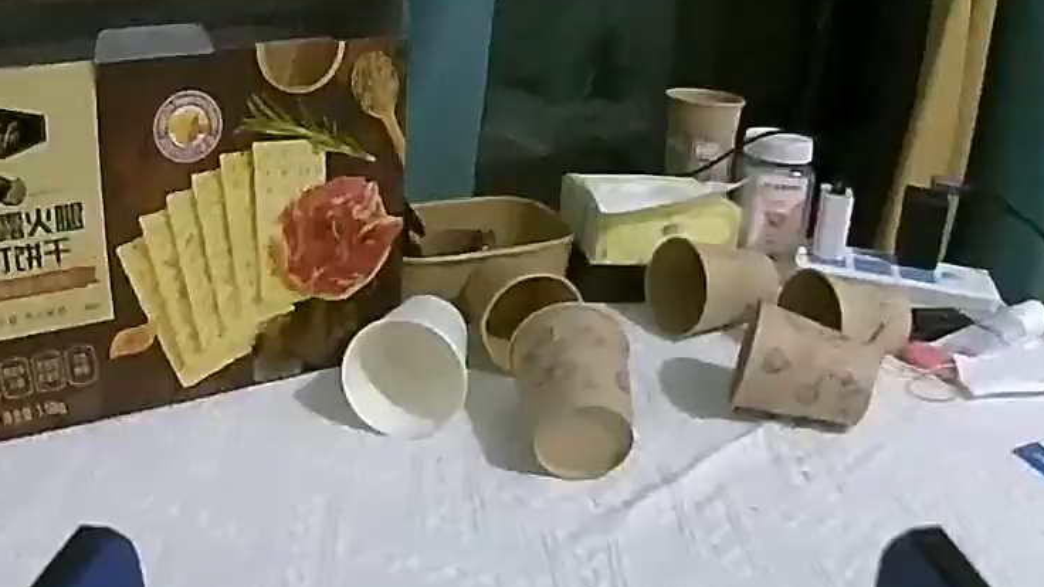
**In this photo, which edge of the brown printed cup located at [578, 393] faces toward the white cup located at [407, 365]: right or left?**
Left.

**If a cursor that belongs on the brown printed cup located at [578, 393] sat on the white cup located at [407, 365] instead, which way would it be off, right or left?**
Left.

